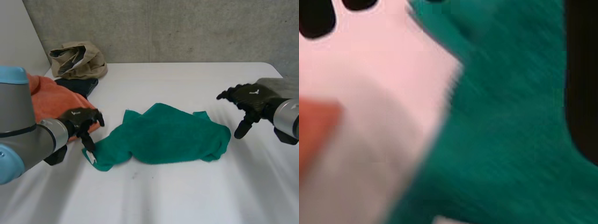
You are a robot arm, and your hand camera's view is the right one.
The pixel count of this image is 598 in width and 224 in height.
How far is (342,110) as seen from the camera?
0.858ft

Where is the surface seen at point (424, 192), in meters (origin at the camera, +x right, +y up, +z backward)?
(-0.011, -0.036, -0.206)

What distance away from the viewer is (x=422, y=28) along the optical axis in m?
0.319

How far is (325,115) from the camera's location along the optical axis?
0.254 meters

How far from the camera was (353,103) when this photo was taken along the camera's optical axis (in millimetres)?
267

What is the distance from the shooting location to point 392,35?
1.038 ft

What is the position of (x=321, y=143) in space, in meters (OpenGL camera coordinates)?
(-0.068, -0.017, -0.242)

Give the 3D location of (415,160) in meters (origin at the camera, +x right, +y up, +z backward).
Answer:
(-0.017, -0.024, -0.227)

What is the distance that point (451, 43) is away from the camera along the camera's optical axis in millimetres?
298

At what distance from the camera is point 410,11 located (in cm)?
33.7

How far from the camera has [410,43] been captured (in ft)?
1.008

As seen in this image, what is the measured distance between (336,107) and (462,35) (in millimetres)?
96

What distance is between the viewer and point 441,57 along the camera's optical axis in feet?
0.958
